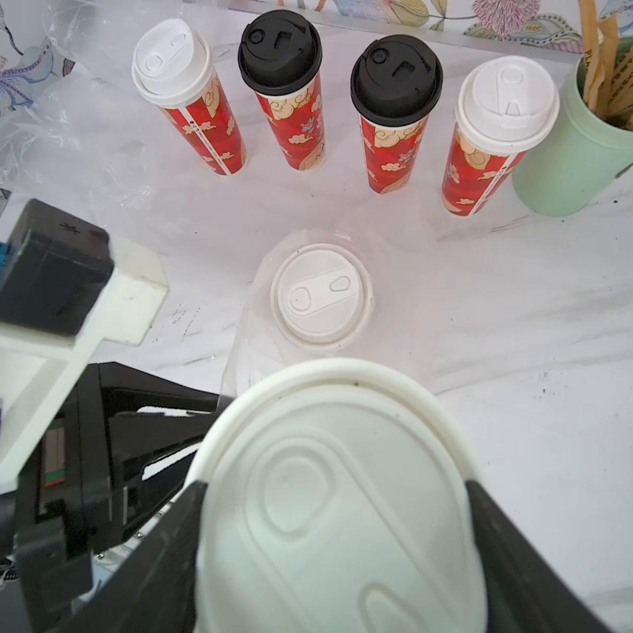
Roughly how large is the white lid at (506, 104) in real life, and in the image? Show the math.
Physical size ≈ 8.4 cm
Edges: (488, 61), (526, 149)
Size in the image = √((526 - 488)² + (149 - 61)²) = 96 px
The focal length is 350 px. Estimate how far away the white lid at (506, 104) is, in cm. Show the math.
Distance = focal length · physical size / size in the image = 350 · 8.4 / 96 = 30.6 cm
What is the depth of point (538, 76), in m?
0.315
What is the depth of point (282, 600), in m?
0.082
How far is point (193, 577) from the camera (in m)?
0.087
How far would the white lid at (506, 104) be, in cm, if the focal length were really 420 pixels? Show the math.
Distance = focal length · physical size / size in the image = 420 · 8.4 / 96 = 36.8 cm
